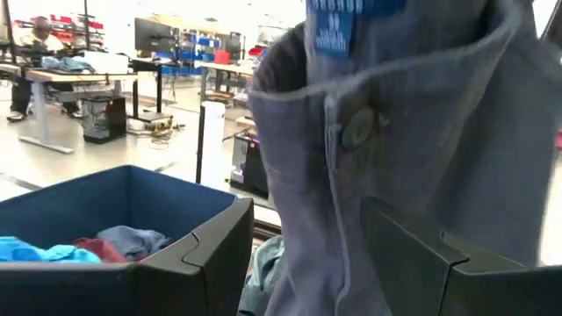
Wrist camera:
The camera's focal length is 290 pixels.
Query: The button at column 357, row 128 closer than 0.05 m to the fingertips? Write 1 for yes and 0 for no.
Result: 1
